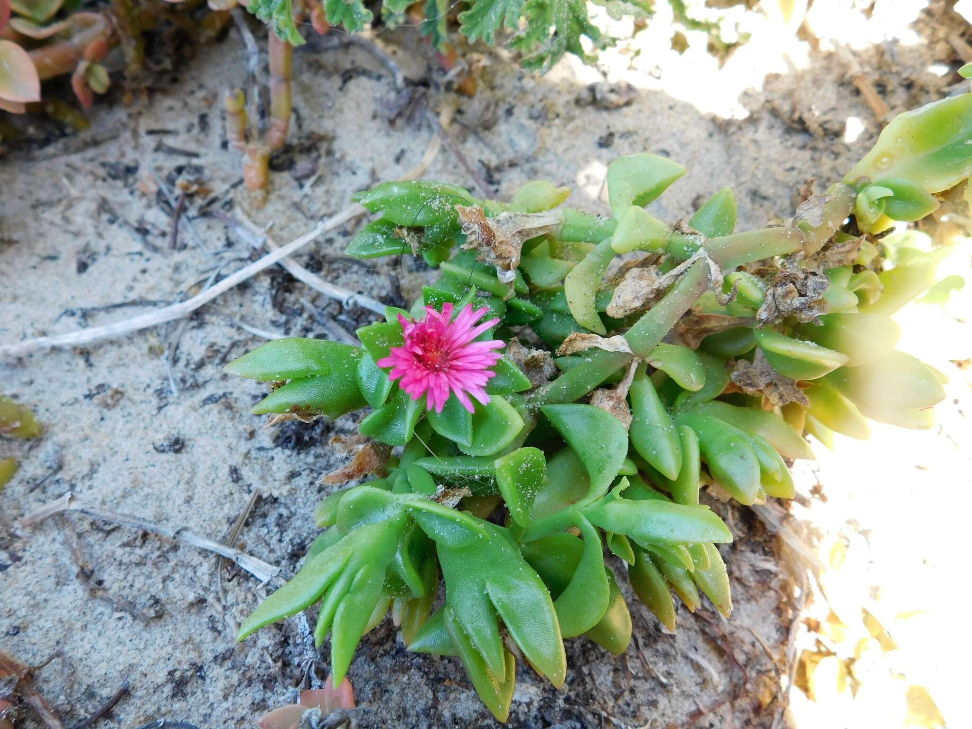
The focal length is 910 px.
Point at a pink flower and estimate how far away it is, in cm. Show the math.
Position in the image: (444, 357)
Edge pixels: (389, 374), (502, 342)
Apparent size = sqrt((502 - 389)^2 + (374 - 342)^2) = 117 px
True size ≈ 1.5 cm
Depth = focal length * true size / apparent size = 910 * 1.5 / 117 = 11.7 cm
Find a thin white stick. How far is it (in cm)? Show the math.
Position in the image: (154, 528)
Edge pixels: (44, 504), (279, 569)
Apparent size = sqrt((279 - 44)^2 + (569 - 504)^2) = 244 px
True size ≈ 3.8 cm
Depth = focal length * true size / apparent size = 910 * 3.8 / 244 = 14.2 cm
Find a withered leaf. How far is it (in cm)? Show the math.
Position in the image: (653, 284)
Edge pixels: (608, 304), (715, 265)
Apparent size = sqrt((715 - 608)^2 + (304 - 265)^2) = 114 px
True size ≈ 1.6 cm
Depth = focal length * true size / apparent size = 910 * 1.6 / 114 = 12.8 cm
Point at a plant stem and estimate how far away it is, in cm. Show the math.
Position in the image: (669, 310)
Edge pixels: (573, 370), (709, 266)
Apparent size = sqrt((709 - 573)^2 + (370 - 266)^2) = 171 px
True size ≈ 2.4 cm
Depth = focal length * true size / apparent size = 910 * 2.4 / 171 = 12.8 cm
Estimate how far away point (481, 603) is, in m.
0.113
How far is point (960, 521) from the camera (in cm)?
14.9
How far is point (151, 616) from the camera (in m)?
0.135
